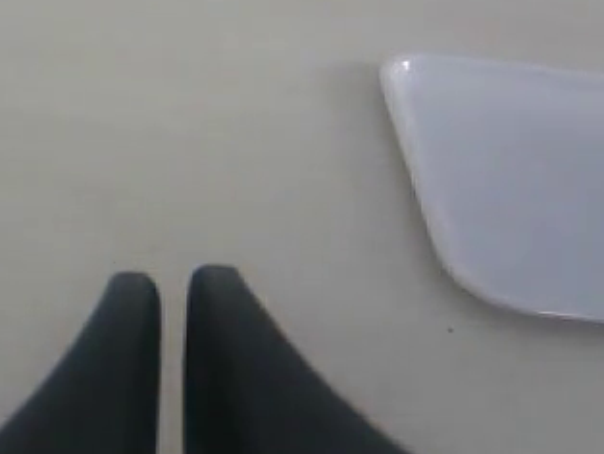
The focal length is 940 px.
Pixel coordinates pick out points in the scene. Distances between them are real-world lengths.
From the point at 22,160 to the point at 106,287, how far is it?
0.088 m

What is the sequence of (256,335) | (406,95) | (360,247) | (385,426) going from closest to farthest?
1. (256,335)
2. (385,426)
3. (360,247)
4. (406,95)

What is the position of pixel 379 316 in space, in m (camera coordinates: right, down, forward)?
(0.030, 0.035, 0.390)

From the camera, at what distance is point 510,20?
2.047ft

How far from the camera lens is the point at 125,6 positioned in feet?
1.779

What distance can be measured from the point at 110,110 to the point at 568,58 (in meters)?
0.291

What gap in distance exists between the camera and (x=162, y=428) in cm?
32.9

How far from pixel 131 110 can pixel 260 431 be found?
0.398m

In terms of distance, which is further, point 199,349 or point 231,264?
point 231,264

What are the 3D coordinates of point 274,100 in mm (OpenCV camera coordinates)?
(-14, -66, 495)

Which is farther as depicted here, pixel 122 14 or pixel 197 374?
pixel 122 14

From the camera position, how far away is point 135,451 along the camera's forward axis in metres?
0.076

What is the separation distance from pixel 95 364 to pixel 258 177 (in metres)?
0.354

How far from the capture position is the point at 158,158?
437mm

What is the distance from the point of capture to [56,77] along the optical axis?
0.471 meters

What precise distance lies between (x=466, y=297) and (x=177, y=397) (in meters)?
0.296

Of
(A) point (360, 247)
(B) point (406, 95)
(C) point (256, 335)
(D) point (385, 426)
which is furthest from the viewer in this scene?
(B) point (406, 95)

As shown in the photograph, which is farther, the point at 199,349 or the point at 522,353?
the point at 522,353

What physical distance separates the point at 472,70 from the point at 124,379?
0.487 meters

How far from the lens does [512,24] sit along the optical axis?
24.38 inches

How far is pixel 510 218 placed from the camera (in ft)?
1.495

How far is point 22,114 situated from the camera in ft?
1.446

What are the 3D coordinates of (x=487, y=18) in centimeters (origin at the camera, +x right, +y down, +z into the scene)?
(11.8, -13.4, 62.1)
